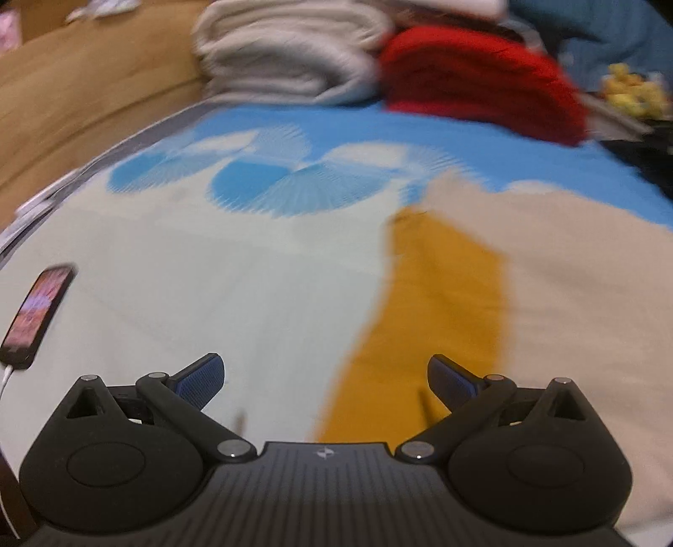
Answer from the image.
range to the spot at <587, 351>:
179mm
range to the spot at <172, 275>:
303mm
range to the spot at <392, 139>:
546mm
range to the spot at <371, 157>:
480mm
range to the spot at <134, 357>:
232mm
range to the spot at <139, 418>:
80mm
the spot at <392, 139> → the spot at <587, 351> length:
499mm
